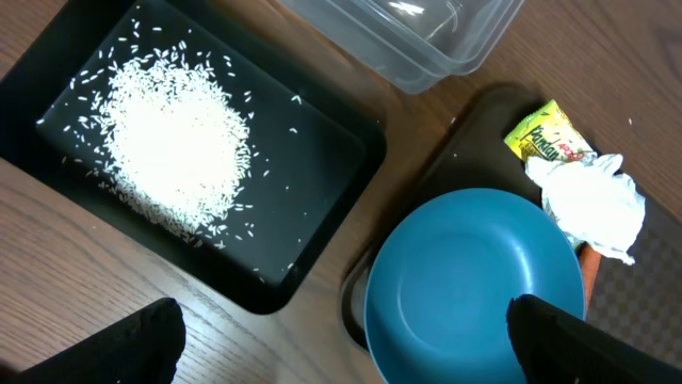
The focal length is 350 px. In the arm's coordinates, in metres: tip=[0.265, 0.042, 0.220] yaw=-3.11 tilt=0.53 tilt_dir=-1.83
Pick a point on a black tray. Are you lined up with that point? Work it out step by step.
Black tray: at (323, 160)
Going straight down, the gripper lands at: (301, 240)
Error right in the picture ≈ 0.019 m
Error up in the picture ≈ 0.073 m
Picture right, in the arm's axes = (cos(yaw), sin(yaw)) = (cos(-3.11), sin(-3.11)) = (-1.000, -0.032)
Picture up, in the arm's axes = (-sin(yaw), cos(yaw)) = (0.032, -1.000)
Move = error right × picture right + error up × picture up = 0.019 × (-1.000, -0.032) + 0.073 × (0.032, -1.000) = (-0.017, -0.074) m
Goal = tip + move = (0.265, 0.042) + (-0.017, -0.074) = (0.248, -0.032) m
Length of the move = √((-0.017)² + (-0.074)²) = 0.076 m
Lined up (within 0.02 m)? 0.076 ≥ 0.02, so no
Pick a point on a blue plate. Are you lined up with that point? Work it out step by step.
Blue plate: at (476, 251)
Going straight down, the gripper lands at: (301, 240)
Error right in the picture ≈ 0.172 m
Error up in the picture ≈ -0.011 m
Picture right, in the arm's axes = (cos(yaw), sin(yaw)) = (cos(-3.11), sin(-3.11)) = (-1.000, -0.032)
Picture up, in the arm's axes = (-sin(yaw), cos(yaw)) = (0.032, -1.000)
Move = error right × picture right + error up × picture up = 0.172 × (-1.000, -0.032) + (-0.011) × (0.032, -1.000) = (-0.172, 0.005) m
Goal = tip + move = (0.265, 0.042) + (-0.172, 0.005) = (0.093, 0.047) m
Length of the move = √((-0.172)² + 0.005²) = 0.172 m
Lined up (within 0.02 m)? 0.172 ≥ 0.02, so no
